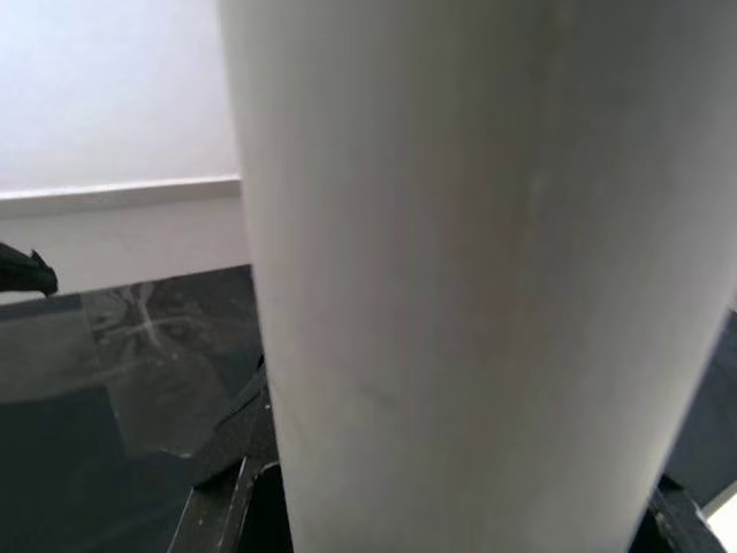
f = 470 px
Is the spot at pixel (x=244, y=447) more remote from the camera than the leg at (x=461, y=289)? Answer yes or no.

Yes

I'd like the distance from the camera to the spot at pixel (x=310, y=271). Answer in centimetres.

5.0

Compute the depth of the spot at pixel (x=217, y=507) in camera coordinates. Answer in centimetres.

6.1

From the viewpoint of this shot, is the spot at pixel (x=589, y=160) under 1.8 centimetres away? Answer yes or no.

No

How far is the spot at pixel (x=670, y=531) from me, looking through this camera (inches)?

2.5

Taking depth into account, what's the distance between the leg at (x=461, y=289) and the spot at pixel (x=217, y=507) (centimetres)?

4.4

